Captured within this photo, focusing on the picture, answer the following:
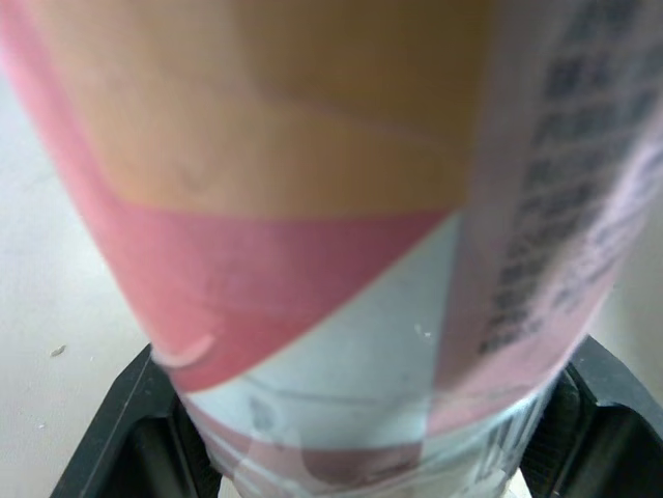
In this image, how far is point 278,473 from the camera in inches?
2.43

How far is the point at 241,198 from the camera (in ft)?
0.16

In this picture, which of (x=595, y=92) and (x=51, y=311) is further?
(x=51, y=311)

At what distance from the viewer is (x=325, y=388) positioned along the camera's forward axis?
0.182ft

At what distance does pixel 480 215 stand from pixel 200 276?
0.04 m

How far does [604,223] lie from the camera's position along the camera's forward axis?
0.07 m

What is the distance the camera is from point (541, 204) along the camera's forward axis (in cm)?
5.7

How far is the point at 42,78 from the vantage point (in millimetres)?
65

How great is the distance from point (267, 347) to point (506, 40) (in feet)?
0.16

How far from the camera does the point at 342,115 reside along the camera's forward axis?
1.75 inches

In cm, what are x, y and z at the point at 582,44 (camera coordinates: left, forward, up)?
(-3.1, 5.1, 2.6)

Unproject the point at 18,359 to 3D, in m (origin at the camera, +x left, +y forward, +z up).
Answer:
(0.096, 0.122, -0.033)

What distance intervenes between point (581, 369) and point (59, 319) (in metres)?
0.14

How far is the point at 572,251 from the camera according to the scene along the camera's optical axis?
0.208ft

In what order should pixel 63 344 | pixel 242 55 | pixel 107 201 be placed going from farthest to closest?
pixel 63 344, pixel 107 201, pixel 242 55

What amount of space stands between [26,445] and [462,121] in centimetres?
13.8

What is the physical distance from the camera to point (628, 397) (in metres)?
0.06

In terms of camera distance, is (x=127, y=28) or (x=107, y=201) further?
(x=107, y=201)

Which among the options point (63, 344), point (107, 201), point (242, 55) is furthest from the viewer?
point (63, 344)

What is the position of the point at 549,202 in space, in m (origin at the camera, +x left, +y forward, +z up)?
(-0.030, 0.057, 0.007)

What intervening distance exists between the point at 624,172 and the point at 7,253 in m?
0.17
